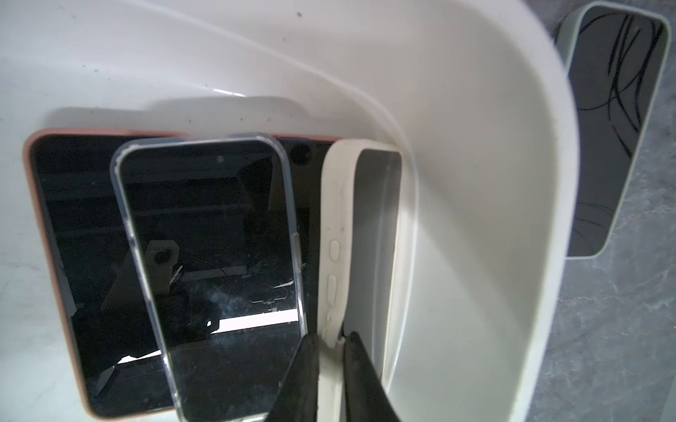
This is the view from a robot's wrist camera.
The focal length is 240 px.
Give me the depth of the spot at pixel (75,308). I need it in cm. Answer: approx. 11.1 cm
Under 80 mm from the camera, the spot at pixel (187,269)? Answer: nope
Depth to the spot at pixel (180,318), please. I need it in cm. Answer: approx. 12.0 cm
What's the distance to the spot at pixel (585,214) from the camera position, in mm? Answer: approx. 171 mm
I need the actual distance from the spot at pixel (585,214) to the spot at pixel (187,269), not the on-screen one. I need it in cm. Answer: approx. 26.1 cm
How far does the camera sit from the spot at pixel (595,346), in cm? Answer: approx. 21.5 cm
